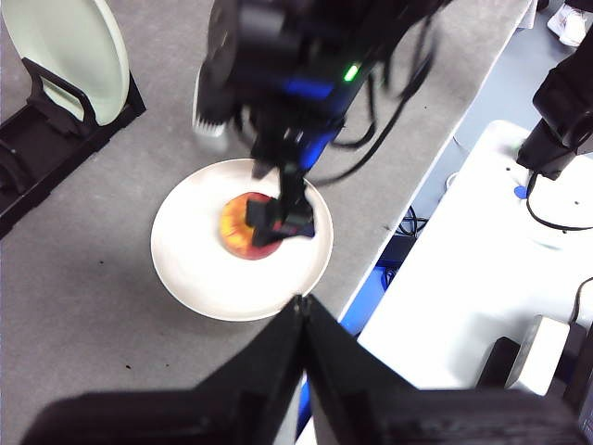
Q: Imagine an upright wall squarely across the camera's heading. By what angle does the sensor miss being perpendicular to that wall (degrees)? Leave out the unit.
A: 27
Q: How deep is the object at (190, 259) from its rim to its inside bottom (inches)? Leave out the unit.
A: 0.6
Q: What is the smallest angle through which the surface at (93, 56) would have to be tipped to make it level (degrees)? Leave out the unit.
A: 72
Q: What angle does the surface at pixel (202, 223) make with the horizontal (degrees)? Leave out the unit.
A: 5
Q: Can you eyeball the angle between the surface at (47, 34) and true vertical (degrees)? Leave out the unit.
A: 25
